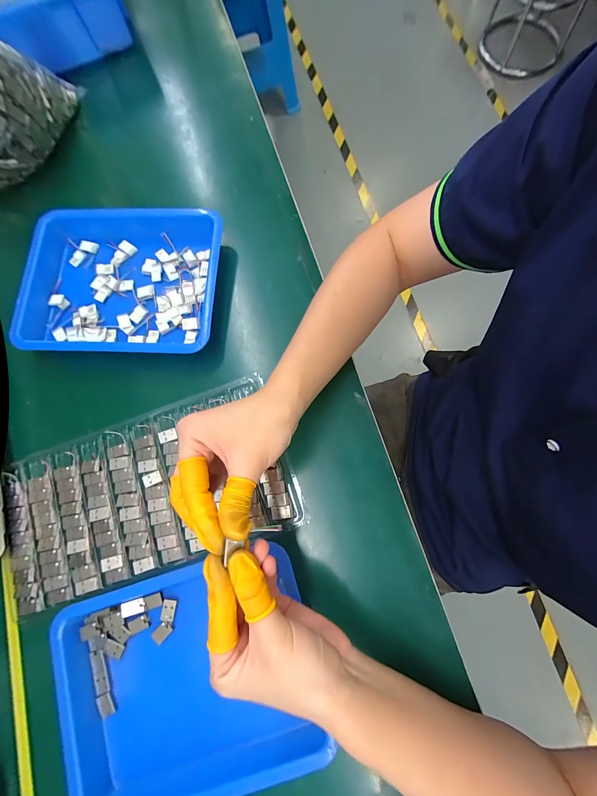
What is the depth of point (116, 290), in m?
0.302
